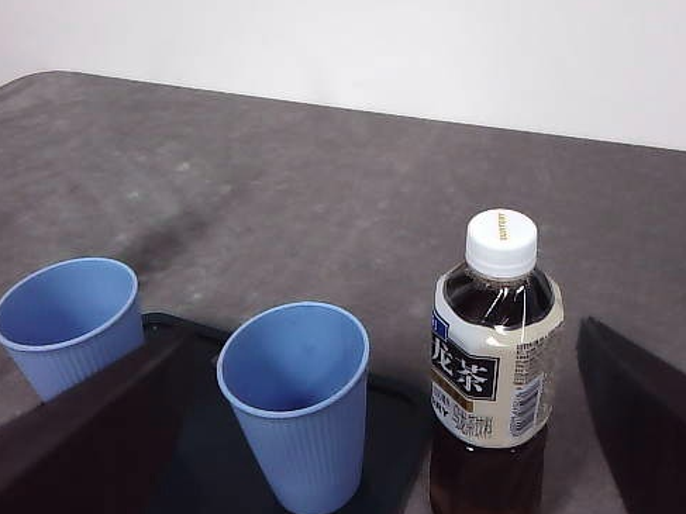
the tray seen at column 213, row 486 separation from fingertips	0.336 m
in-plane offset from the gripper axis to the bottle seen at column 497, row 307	right by 0.048 m and down by 0.076 m
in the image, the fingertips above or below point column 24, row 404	above
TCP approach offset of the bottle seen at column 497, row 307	0.135 m
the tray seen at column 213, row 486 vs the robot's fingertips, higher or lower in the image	lower
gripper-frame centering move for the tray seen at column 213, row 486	left by 0.108 m and down by 0.246 m
